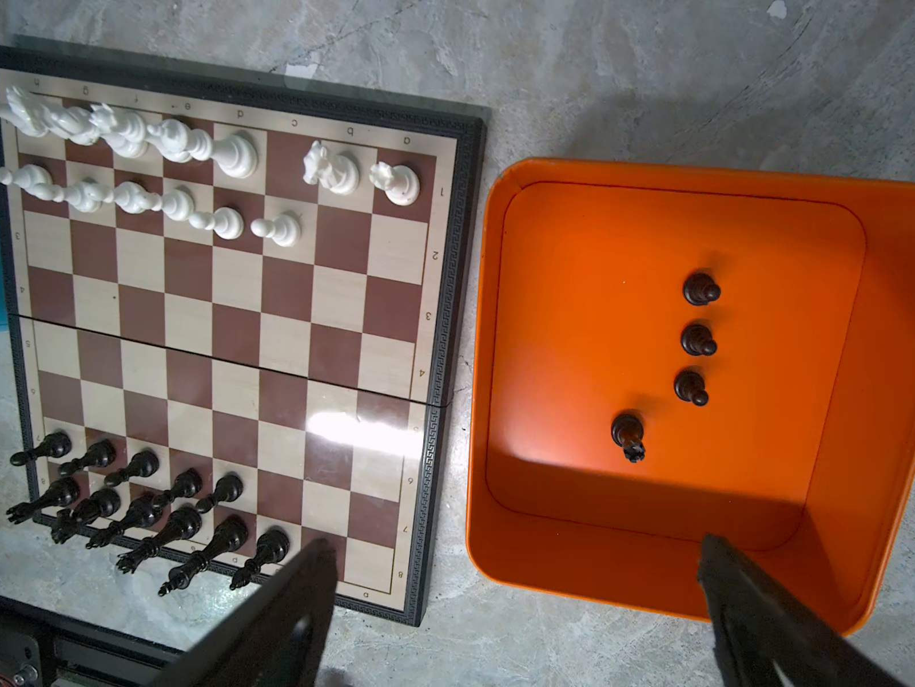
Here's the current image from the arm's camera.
Across the image, toward the orange tray @ (838, 263), which way does the pawn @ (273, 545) need to go? Left or right?
(A) left (B) right
(B) right
Should the square chessboard @ (189, 342) be moved right or left so that it lands in the horizontal middle of the photo?
(A) right (B) left
(A) right
In the camera frame, which vertical direction should the end effector take to move toward the orange tray @ (838, 263): up or down?
(A) down (B) up
(B) up
